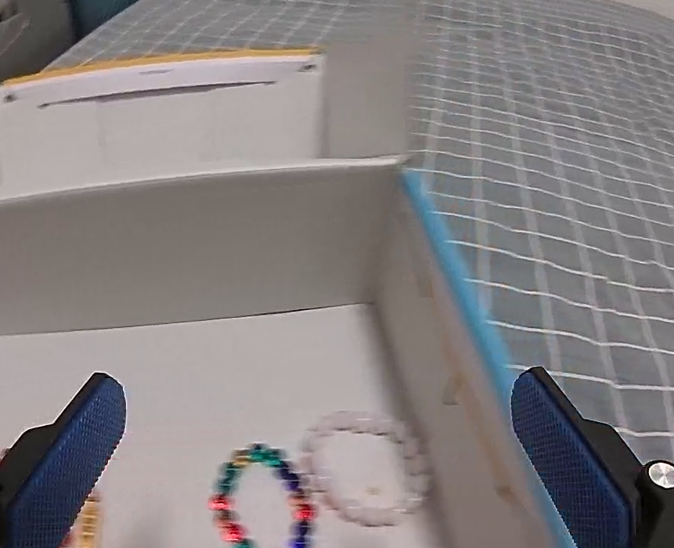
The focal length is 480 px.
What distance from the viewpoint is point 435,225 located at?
0.753 ft

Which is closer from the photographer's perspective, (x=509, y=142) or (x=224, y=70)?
(x=224, y=70)

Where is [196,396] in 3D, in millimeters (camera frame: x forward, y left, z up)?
(284, 87, -77)

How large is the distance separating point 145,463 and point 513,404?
0.223 metres

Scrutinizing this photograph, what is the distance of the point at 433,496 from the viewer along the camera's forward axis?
250mm

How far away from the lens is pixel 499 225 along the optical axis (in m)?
0.416

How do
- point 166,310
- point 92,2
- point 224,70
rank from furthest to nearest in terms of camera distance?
point 92,2
point 224,70
point 166,310

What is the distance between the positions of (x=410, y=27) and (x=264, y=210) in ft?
2.261

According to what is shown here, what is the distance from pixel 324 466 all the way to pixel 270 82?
1.177ft

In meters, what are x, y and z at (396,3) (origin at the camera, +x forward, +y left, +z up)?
(0.833, -0.122, 0.527)

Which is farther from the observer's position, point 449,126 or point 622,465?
point 449,126

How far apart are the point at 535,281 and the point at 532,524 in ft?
0.818

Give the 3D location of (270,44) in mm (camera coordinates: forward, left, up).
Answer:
(690, 103, 360)

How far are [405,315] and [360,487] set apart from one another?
4.08 inches

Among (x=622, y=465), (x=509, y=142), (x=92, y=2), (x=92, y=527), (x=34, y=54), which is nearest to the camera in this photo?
(x=622, y=465)

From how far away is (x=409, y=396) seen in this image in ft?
0.948

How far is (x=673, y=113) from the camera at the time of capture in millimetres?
678

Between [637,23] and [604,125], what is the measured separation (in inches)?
21.64

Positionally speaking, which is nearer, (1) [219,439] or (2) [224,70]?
(1) [219,439]

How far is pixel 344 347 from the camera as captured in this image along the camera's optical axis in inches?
12.48

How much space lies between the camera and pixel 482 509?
19.5 centimetres

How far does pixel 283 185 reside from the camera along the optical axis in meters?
0.250

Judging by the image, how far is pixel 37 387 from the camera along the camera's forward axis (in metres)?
0.270
